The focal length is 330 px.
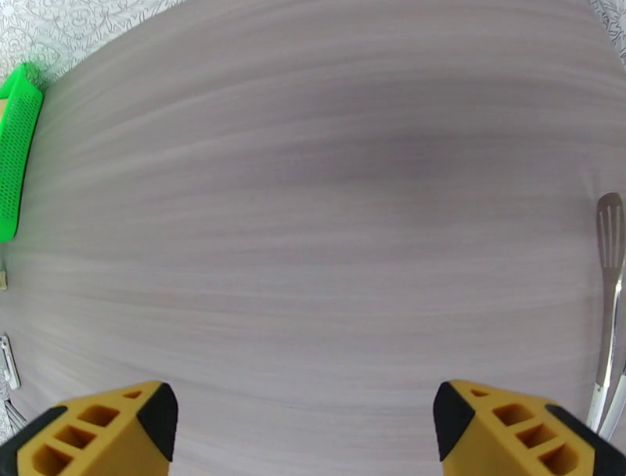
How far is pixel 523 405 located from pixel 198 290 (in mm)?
256

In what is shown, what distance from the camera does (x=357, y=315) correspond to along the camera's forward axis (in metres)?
0.23

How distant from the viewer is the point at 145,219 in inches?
11.63

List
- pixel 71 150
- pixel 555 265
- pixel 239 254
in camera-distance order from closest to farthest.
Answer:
pixel 555 265 → pixel 239 254 → pixel 71 150

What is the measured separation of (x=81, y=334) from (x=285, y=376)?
275 millimetres

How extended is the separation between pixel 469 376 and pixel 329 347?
107 millimetres

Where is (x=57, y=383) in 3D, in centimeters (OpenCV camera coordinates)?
(-38.0, 21.2, 33.6)

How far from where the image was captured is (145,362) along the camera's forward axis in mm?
281

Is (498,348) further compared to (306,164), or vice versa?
(306,164)

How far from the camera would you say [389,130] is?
9.28 inches

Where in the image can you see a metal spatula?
[609, 298]

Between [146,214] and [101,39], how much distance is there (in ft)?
1.23

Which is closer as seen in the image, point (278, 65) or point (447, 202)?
point (447, 202)

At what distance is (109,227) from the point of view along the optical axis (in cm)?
31.2

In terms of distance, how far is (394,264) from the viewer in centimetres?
22.6

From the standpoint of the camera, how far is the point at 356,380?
224 mm

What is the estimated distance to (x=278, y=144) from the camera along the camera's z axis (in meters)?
0.26

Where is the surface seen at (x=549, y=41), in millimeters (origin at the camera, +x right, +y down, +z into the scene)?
(228, -191, 196)
